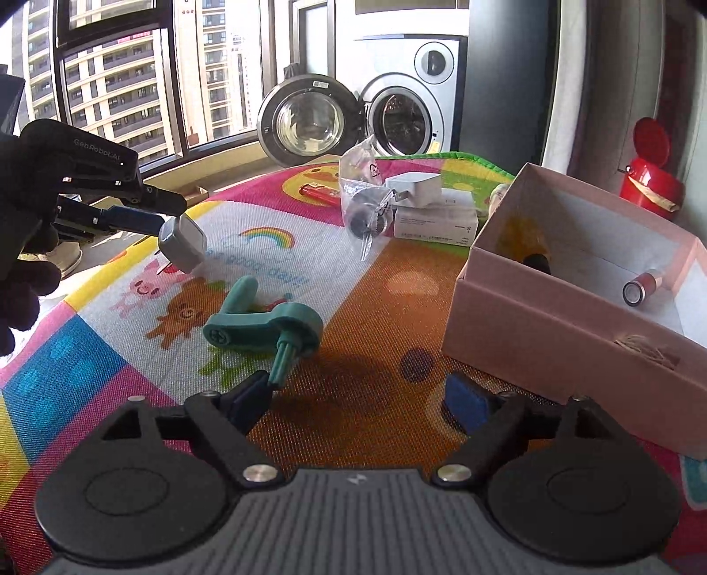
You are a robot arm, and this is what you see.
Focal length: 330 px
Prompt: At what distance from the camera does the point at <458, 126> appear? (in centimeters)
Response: About 113.5 cm

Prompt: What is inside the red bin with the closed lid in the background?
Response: The red bin's lid is actually open, and its contents can't be seen.

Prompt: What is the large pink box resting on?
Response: The colourful patterned mat

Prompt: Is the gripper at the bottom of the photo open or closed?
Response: Open

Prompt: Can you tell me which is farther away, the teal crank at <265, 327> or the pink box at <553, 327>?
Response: The teal crank

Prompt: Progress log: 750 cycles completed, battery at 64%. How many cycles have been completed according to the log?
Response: 750 cycles

